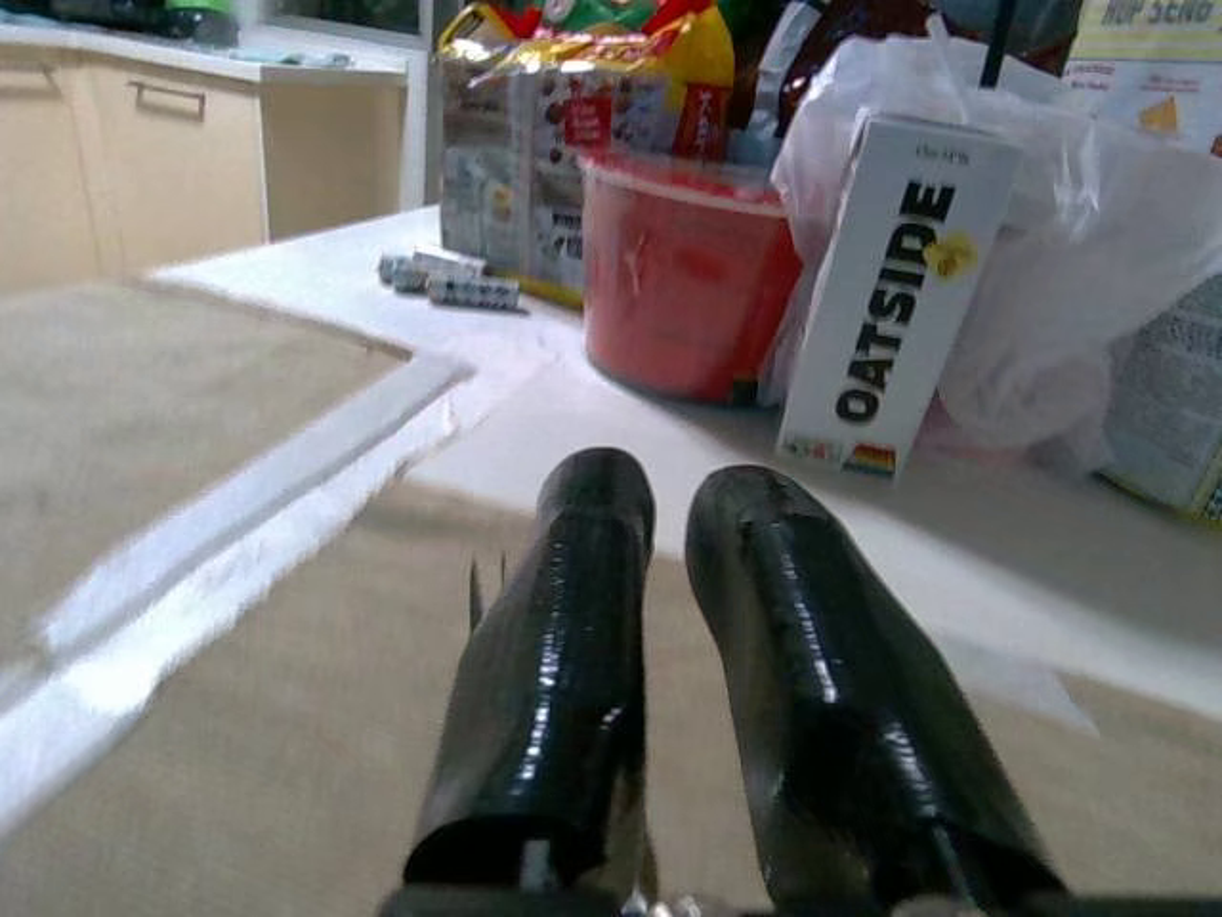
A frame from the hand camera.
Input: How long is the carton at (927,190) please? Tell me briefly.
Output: Based on the photo, the length of the carton at (927,190) is estimated at 11.5 centimetres.
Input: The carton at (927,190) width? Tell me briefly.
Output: In reality, the carton at (927,190) is 4.7 centimetres wide.
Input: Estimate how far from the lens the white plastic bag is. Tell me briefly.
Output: The white plastic bag is at a depth of 22.2 centimetres.
